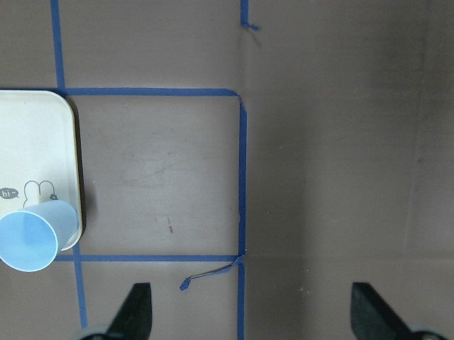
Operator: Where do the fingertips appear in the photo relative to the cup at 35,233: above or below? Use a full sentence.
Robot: The fingertips appear below the cup at 35,233 in the photo.
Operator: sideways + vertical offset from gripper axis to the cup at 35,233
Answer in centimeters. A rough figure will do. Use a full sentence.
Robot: To line the gripper up with the cup at 35,233 in its own frame, it should move 28 cm left and 6 cm down.
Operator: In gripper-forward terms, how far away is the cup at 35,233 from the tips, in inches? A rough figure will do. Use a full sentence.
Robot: The along-axis distance from the fingertips to the cup at 35,233 works out to 11 in.
